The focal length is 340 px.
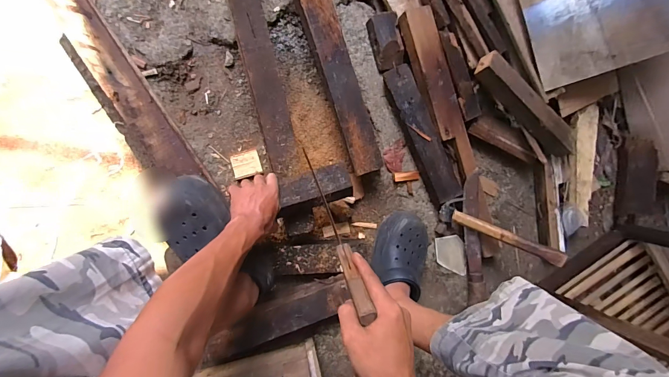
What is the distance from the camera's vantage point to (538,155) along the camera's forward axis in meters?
0.78

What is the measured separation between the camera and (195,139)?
2.413 feet

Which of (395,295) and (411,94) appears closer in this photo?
(395,295)

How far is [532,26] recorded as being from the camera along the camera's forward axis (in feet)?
2.47

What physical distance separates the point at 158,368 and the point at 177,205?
0.26 metres

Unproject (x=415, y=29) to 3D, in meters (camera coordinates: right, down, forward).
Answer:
(0.172, -0.340, 0.735)

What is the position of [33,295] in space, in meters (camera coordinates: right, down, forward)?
(-0.261, 0.092, 0.283)

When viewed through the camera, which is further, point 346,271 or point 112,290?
point 346,271

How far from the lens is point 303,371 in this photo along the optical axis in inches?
25.67

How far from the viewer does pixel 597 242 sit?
843mm

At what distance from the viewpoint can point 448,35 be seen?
0.72m

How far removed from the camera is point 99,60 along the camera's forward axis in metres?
0.60

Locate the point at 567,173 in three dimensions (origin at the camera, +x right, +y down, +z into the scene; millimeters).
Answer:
(543, -35, 821)

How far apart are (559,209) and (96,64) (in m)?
1.01

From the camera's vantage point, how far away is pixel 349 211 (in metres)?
0.74

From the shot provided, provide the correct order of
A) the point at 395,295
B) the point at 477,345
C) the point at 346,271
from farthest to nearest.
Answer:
1. the point at 395,295
2. the point at 477,345
3. the point at 346,271

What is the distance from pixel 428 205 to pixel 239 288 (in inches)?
18.71

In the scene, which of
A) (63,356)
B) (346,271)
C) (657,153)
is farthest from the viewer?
(657,153)

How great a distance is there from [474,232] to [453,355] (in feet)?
1.04

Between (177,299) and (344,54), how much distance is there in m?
0.54

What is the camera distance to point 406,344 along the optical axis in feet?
1.20

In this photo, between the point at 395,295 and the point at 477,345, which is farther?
the point at 395,295

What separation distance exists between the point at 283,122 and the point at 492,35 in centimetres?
48.6
